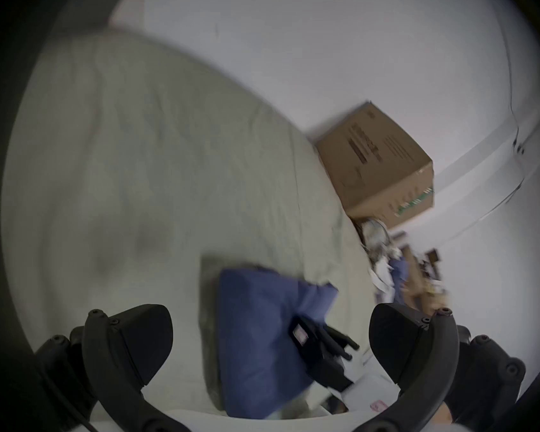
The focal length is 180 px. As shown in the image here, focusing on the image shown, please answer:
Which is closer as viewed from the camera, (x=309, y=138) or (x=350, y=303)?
(x=350, y=303)

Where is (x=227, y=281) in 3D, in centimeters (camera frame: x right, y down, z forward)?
(-4.8, 7.4, 19.3)

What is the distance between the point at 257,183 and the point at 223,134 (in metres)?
0.142

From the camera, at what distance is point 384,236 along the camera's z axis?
833mm

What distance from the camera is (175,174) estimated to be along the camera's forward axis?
231 millimetres

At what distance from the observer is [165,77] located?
0.322m

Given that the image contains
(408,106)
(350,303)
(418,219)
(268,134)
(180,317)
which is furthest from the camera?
(418,219)

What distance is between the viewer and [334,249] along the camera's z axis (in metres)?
0.502

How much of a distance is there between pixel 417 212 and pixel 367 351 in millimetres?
925

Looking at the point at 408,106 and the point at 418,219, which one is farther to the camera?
the point at 418,219

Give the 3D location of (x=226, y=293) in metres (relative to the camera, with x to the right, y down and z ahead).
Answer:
(-0.048, 0.085, 0.185)

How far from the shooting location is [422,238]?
2114 mm

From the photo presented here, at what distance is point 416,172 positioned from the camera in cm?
60.4

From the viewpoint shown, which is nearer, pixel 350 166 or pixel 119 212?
pixel 119 212

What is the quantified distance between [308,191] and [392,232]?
8.494 ft

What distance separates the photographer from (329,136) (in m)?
1.060

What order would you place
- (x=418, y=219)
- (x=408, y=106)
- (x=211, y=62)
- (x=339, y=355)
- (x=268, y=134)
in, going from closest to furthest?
1. (x=339, y=355)
2. (x=268, y=134)
3. (x=211, y=62)
4. (x=408, y=106)
5. (x=418, y=219)

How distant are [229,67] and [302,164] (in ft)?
2.096

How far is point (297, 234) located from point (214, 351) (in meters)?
0.284

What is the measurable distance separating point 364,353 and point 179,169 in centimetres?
63.0

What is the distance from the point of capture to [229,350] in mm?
151

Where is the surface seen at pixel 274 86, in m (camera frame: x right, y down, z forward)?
(0.021, -0.695, 0.811)

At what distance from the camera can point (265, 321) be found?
0.182 metres
